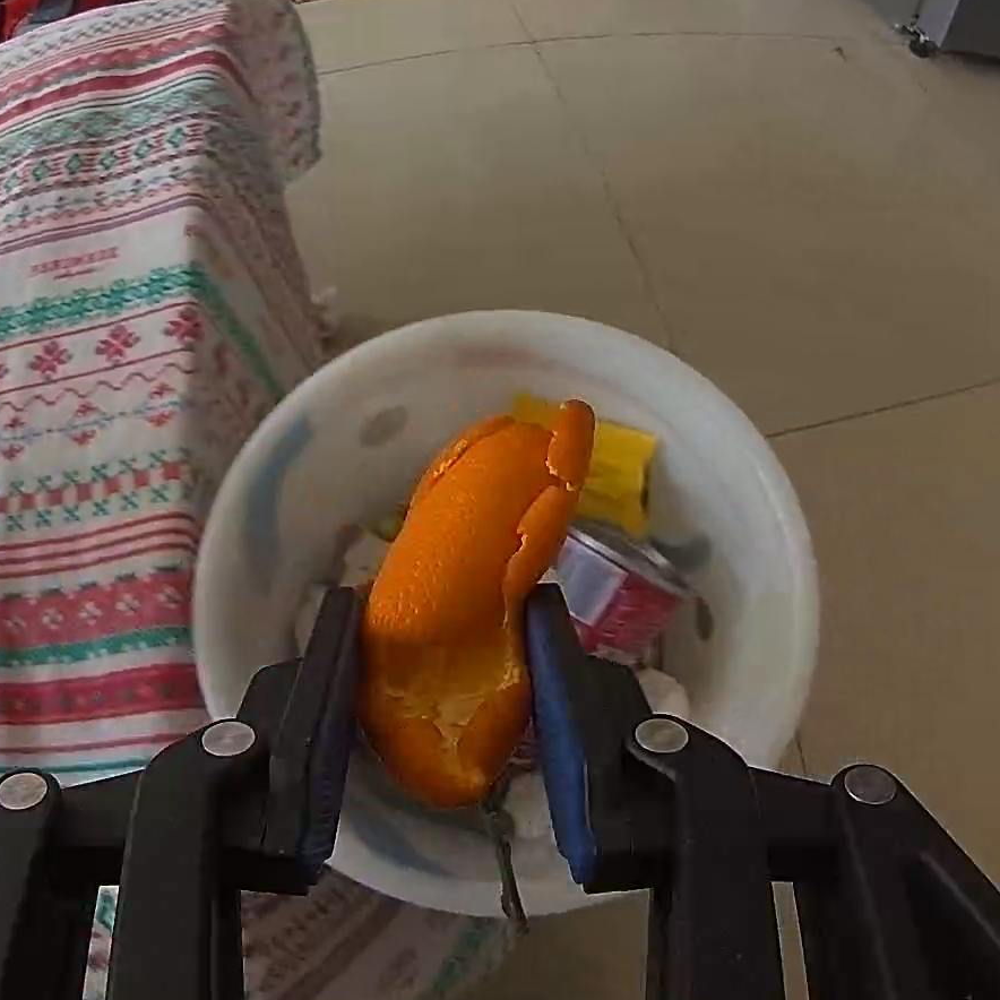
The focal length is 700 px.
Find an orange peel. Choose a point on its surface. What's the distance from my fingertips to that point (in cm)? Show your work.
Where the fingertips would meet: pixel (450, 622), depth: about 12.9 cm
Orange peel: pixel (442, 692), depth: about 10.5 cm
Forward = object depth - fingertip depth = 10.5 - 12.9 = -2.4 cm
Right of the fingertips: about -0.1 cm
Down from the fingertips: about 0.5 cm
Total distance = sqrt(forward^2 + right^2 + down^2) = sqrt((-2.4)^2 + (-0.1)^2 + 0.5^2) = 2.5 cm
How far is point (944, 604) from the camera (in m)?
0.471
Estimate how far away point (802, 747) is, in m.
0.437
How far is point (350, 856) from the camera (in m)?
0.162
